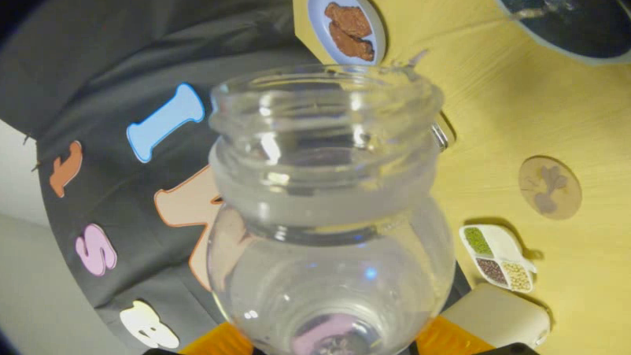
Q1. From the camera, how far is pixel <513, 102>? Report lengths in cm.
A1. about 19.4 centimeters

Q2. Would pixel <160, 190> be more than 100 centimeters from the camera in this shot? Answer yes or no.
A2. no

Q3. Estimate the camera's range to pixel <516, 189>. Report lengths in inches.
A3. about 9.9 inches

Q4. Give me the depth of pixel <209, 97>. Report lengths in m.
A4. about 0.717 meters

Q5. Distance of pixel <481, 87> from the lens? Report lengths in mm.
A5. about 226 millimeters

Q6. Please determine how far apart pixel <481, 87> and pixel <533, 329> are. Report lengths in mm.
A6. about 405 millimeters

